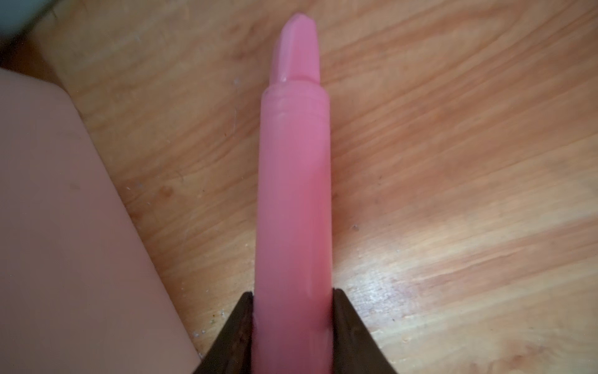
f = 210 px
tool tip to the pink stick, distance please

~2.3 cm.

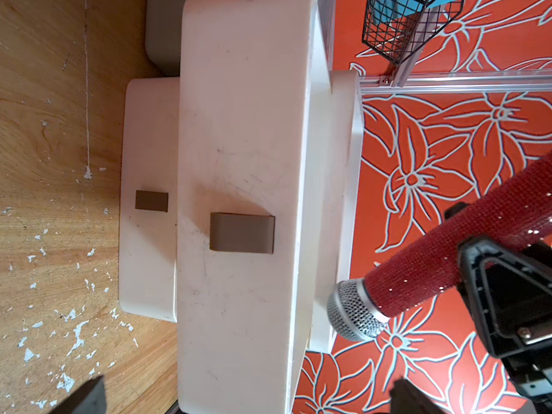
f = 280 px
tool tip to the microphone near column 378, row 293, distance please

~18.2 cm.

